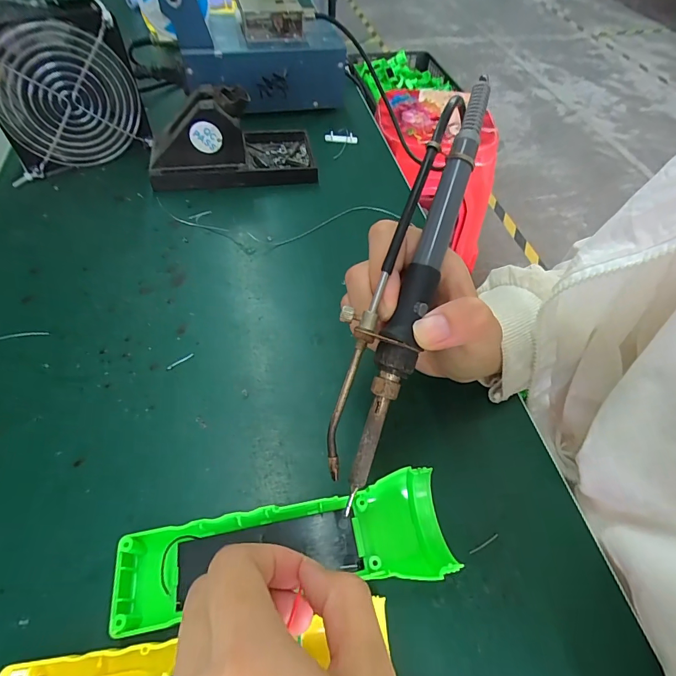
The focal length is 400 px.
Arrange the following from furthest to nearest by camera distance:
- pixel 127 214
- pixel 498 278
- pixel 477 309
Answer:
1. pixel 127 214
2. pixel 498 278
3. pixel 477 309

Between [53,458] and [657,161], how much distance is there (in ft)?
8.422

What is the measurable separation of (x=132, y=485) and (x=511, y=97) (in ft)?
8.772

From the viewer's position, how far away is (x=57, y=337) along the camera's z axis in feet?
0.921

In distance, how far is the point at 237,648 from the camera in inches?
4.36

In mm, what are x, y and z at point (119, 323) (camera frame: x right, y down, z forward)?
(-159, -10, 291)

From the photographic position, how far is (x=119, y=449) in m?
0.240

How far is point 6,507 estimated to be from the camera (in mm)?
217

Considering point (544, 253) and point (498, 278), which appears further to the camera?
point (544, 253)

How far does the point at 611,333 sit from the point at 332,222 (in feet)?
0.787

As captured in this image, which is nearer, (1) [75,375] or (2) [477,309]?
(2) [477,309]

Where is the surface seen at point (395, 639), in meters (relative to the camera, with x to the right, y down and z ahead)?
(0.028, 0.146, 0.194)

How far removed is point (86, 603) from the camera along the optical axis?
0.193 meters

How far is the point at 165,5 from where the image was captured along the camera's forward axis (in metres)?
0.375

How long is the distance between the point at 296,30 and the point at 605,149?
80.46 inches

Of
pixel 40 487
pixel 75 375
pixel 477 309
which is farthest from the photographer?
pixel 75 375

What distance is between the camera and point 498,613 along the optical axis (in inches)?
8.05

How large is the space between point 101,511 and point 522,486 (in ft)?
0.789

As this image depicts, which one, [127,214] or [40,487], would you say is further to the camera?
[127,214]

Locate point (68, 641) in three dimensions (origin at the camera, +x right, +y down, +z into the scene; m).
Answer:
(-0.124, 0.140, 0.184)

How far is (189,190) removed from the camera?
38.2cm

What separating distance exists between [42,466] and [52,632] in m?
0.085

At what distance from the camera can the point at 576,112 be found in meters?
2.204
